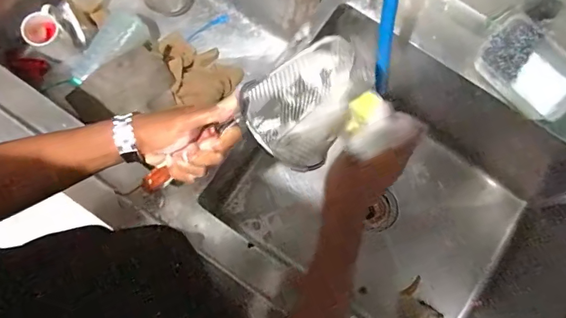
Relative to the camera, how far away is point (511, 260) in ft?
3.090

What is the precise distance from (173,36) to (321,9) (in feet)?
1.435

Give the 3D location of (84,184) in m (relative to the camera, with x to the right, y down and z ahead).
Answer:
(-0.312, 0.040, 0.661)

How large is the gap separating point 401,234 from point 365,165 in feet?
1.969

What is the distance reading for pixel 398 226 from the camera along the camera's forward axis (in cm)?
100.2

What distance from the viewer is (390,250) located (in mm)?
987

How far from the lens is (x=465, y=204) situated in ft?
3.221

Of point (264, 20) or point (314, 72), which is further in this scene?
point (264, 20)

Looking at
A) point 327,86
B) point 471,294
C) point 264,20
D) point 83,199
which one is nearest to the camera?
point 327,86

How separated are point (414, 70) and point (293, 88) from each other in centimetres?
50.9

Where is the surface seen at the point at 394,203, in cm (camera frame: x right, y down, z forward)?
(26.4, 10.6, 99.4)

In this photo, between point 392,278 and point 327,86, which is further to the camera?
point 392,278

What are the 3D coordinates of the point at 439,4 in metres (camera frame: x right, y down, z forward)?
(0.280, -0.276, 0.751)

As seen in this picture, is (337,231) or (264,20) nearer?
(337,231)

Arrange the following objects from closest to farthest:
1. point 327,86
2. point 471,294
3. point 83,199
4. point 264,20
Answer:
point 327,86
point 83,199
point 471,294
point 264,20

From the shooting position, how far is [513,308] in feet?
2.853

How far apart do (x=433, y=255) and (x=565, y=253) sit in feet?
0.855

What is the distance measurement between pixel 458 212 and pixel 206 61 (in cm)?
70.3

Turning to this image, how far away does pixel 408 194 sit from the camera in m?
1.000

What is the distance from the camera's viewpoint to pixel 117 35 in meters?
0.920

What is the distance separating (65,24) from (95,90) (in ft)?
0.781

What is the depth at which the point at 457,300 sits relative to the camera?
0.917 m

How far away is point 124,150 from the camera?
0.487 meters
